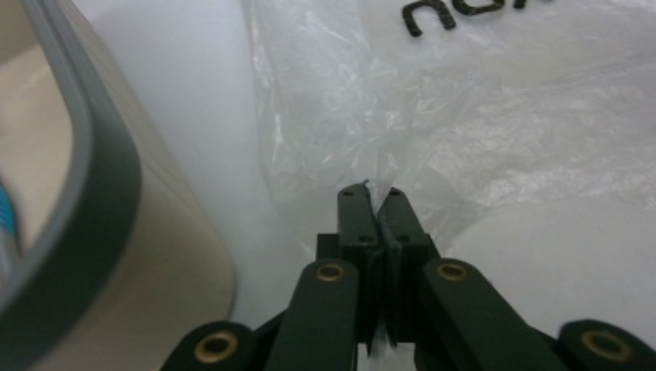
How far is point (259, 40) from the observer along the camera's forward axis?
21.0 centimetres

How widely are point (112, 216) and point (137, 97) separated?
0.164 meters

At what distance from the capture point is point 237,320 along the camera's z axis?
139 millimetres

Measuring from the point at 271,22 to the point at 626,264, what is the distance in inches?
8.05

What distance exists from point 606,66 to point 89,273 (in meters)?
0.204

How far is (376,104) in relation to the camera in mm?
171

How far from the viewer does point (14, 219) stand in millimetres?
173

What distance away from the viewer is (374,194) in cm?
11.8

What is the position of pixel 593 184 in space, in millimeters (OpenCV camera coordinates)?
(102, 0, 135)

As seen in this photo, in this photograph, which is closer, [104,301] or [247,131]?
[104,301]

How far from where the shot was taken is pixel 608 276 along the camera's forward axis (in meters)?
0.120

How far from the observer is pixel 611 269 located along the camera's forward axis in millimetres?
121

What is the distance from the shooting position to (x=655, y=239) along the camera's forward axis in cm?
12.3

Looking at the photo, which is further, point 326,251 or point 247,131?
point 247,131

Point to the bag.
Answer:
(486,114)

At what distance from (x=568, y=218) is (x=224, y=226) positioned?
0.138 m

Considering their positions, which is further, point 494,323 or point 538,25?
point 538,25

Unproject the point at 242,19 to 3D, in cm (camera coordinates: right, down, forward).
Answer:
(-5.2, -10.1, 22.3)
